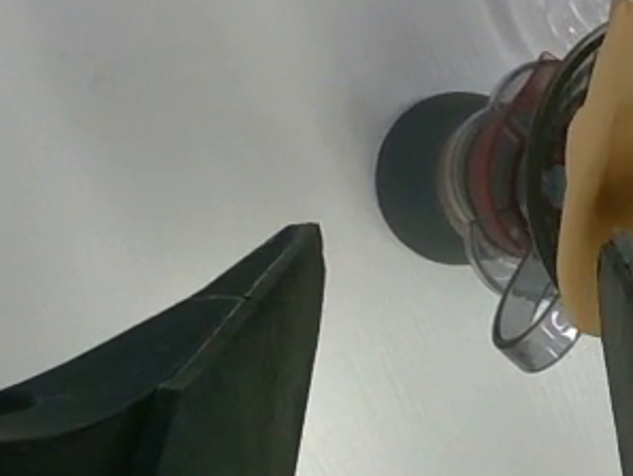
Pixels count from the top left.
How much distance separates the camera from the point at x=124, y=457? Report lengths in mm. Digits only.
71

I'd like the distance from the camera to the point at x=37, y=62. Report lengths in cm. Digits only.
40.0

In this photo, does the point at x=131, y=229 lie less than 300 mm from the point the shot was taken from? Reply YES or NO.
NO.

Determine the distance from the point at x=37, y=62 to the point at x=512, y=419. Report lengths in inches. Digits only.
11.8

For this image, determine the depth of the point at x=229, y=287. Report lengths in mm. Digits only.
118

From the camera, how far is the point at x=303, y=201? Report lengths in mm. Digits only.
426

